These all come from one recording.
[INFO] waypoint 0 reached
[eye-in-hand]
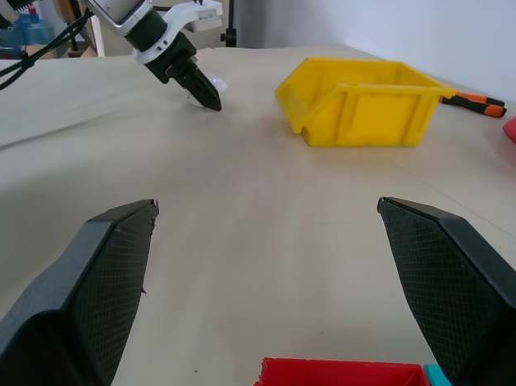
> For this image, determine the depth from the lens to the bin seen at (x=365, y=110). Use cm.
Approximately 36.5 centimetres.
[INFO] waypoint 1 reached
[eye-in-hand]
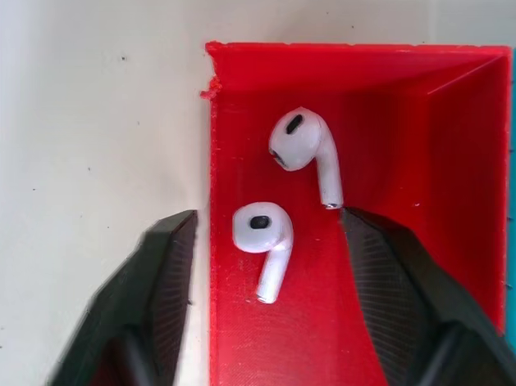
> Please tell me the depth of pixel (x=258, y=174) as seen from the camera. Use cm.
Approximately 10.9 centimetres.
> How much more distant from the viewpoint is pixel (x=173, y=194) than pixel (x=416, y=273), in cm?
Approximately 4.7 centimetres.
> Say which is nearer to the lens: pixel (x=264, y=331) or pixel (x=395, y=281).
Pixel (x=395, y=281).
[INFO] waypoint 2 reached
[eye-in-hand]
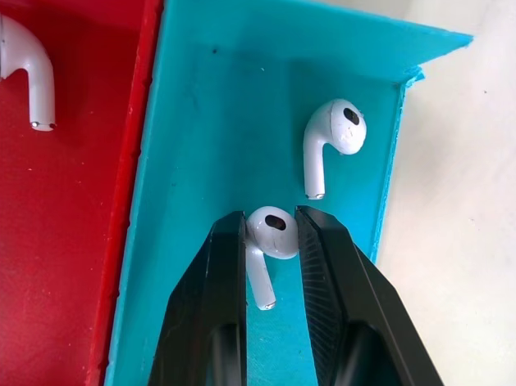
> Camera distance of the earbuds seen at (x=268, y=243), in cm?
Approximately 9.2 centimetres.
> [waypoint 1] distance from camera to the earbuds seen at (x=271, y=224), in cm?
Approximately 10.1 centimetres.
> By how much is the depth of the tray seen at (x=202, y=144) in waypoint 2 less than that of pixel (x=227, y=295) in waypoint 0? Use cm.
9.5 centimetres.
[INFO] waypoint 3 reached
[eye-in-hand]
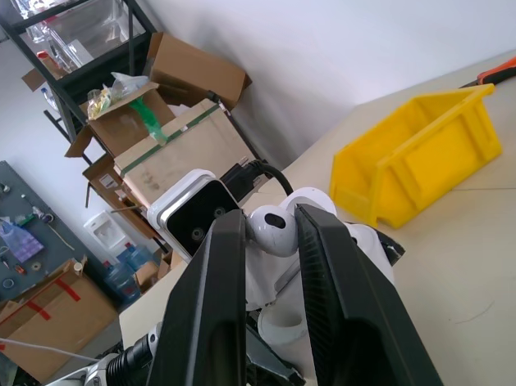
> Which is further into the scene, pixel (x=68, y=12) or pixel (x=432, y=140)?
Pixel (x=68, y=12).
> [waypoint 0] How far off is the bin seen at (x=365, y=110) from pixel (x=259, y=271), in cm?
Approximately 23.5 centimetres.
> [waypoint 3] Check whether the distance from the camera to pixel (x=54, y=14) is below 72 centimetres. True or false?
False.
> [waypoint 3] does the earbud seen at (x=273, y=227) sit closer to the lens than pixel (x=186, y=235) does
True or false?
True.
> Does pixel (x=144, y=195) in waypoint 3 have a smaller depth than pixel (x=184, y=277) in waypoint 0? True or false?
False.
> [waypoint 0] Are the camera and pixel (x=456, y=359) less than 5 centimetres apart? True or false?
False.
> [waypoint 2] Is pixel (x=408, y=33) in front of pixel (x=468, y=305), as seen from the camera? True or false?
True.
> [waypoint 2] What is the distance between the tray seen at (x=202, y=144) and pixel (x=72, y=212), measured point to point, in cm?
Approximately 5.3 centimetres.
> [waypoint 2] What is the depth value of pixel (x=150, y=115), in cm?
Approximately 8.1 centimetres.
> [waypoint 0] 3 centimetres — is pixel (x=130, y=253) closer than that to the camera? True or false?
False.
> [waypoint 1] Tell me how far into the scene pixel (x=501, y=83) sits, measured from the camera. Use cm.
Approximately 8.4 centimetres.
